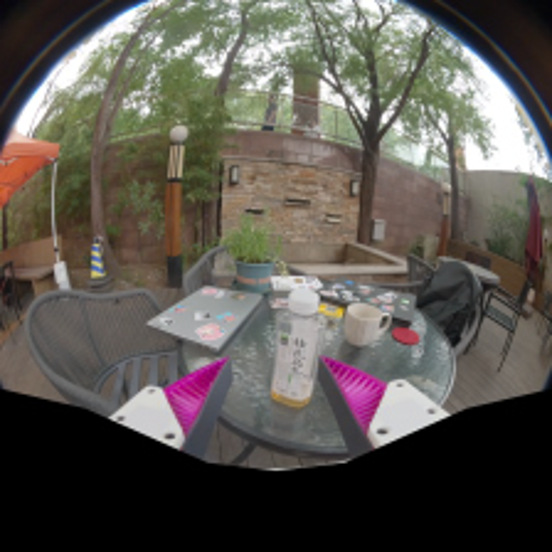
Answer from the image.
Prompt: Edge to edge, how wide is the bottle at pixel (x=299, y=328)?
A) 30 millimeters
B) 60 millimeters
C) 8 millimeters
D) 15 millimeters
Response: B) 60 millimeters

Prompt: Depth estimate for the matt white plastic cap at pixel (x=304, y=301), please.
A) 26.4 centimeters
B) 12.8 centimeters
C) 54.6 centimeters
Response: A) 26.4 centimeters

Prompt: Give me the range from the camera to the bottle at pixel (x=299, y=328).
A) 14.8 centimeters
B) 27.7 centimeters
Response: B) 27.7 centimeters

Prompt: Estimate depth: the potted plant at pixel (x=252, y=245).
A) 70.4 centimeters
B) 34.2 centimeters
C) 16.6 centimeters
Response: A) 70.4 centimeters

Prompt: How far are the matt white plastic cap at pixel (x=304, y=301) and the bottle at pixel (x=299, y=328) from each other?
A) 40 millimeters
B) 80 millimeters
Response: A) 40 millimeters

